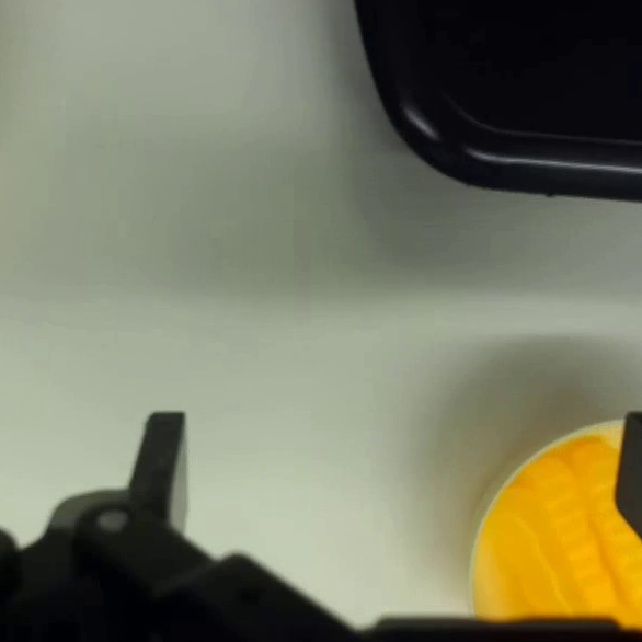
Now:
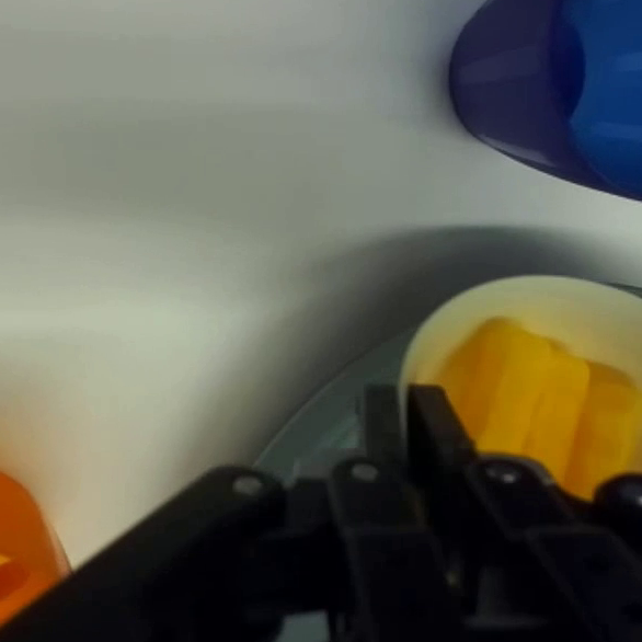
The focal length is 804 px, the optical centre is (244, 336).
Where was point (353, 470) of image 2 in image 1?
on the gripper
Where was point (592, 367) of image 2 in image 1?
out of view
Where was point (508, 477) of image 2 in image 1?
on the gripper
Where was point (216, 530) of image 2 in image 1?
on the gripper
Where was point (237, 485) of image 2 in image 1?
on the gripper
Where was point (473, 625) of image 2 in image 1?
on the gripper
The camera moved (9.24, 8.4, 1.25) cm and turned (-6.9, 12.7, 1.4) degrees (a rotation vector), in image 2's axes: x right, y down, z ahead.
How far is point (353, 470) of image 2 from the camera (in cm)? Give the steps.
In image 1: it moves with the camera, so can't triangulate
Depth ~ 12.7 cm
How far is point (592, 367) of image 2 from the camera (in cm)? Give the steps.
In image 1: out of view, so can't triangulate
Depth ~ 19.6 cm
